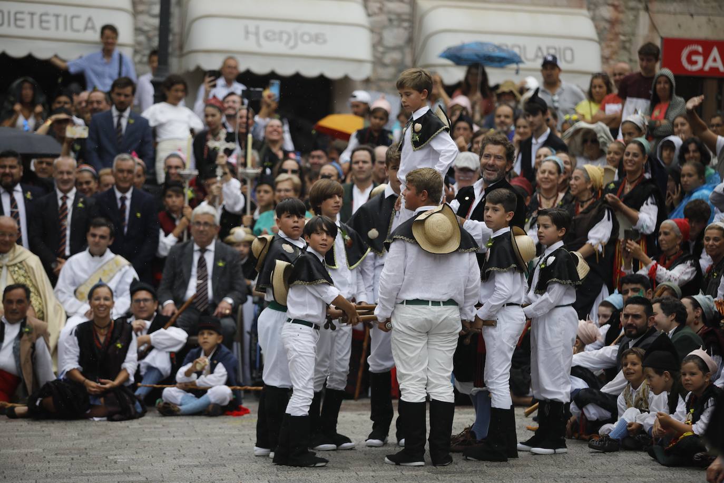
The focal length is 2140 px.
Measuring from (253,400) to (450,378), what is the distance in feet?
24.7

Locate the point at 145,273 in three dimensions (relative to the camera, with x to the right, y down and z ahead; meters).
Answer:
(-2.32, 0.35, 22.98)

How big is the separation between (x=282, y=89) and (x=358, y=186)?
17449mm

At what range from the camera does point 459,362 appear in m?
14.9

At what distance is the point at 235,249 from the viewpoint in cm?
2217

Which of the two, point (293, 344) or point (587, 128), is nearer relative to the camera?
point (293, 344)

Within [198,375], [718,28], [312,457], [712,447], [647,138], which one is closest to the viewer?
[712,447]

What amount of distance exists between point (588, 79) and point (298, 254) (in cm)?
2235

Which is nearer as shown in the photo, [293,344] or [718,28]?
[293,344]

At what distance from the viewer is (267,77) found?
3687 cm

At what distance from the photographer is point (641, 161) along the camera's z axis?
65.5ft

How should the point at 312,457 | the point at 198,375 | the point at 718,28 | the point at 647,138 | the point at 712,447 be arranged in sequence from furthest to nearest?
1. the point at 718,28
2. the point at 647,138
3. the point at 198,375
4. the point at 312,457
5. the point at 712,447

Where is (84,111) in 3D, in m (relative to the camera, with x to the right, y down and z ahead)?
(-3.61, -1.69, 27.80)

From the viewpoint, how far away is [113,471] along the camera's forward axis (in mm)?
13250

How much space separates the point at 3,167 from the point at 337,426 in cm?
653

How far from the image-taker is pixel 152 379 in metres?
20.0

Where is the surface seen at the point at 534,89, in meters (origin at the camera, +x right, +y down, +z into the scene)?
(2.13, -1.88, 26.53)

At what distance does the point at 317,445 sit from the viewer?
14.9m

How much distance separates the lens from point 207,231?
21687 mm

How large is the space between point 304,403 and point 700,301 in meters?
4.07

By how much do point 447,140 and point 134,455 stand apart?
3.01 metres

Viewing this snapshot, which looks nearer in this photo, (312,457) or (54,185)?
(312,457)

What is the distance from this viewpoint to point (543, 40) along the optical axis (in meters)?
36.1
